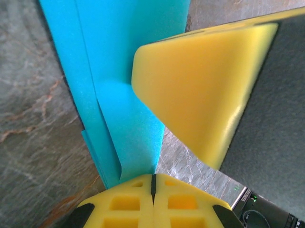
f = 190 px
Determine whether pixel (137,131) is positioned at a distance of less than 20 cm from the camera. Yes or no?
yes
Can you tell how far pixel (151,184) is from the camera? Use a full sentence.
The z-distance from the camera to pixel (151,184) is 7.8 cm.
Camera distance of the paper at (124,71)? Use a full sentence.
By my estimate, the paper at (124,71) is 6.2 cm from the camera.
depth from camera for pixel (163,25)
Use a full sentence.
The depth of pixel (163,25) is 6.8 cm.
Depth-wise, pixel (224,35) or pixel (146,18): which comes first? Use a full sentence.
Of pixel (224,35) and pixel (146,18), the one in front from the camera's view is pixel (224,35).
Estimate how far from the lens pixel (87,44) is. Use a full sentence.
Along the camera's viewing axis, pixel (87,44) is 5.1 cm out.
